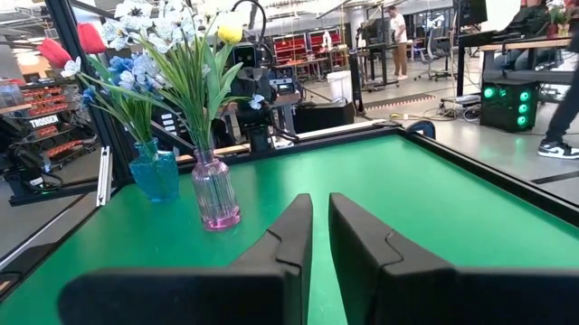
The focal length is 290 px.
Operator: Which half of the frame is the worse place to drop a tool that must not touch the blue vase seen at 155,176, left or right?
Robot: left
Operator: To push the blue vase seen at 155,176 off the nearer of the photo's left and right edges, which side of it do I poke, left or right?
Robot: right
